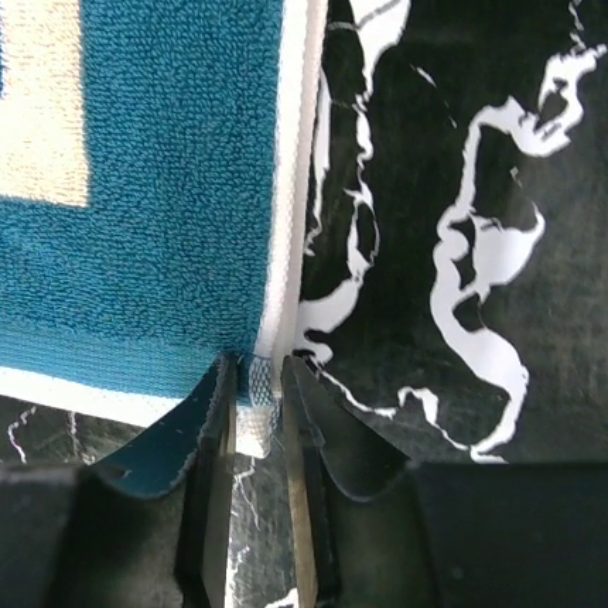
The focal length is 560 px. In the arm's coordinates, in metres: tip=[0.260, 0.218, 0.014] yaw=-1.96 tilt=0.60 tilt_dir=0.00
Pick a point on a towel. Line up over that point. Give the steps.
Towel: pixel (60, 140)
Going straight down, the gripper lands at: (259, 370)
Offset right in the picture ≈ -0.048 m
Offset up in the picture ≈ 0.060 m
Picture right, in the arm's axes = (cos(yaw), sin(yaw)) = (cos(-1.96), sin(-1.96)) = (-0.379, -0.925)
Picture up, in the arm's axes = (-sin(yaw), cos(yaw)) = (0.925, -0.379)
Move = offset right × picture right + offset up × picture up = -0.048 × (-0.379, -0.925) + 0.060 × (0.925, -0.379) = (0.074, 0.022) m
Target = tip + move = (0.260, 0.218) + (0.074, 0.022) = (0.334, 0.240) m
Length of the move = √(0.074² + 0.022²) = 0.077 m
Lined up before moving (within 0.02 m)? 0.077 ≥ 0.02, so no
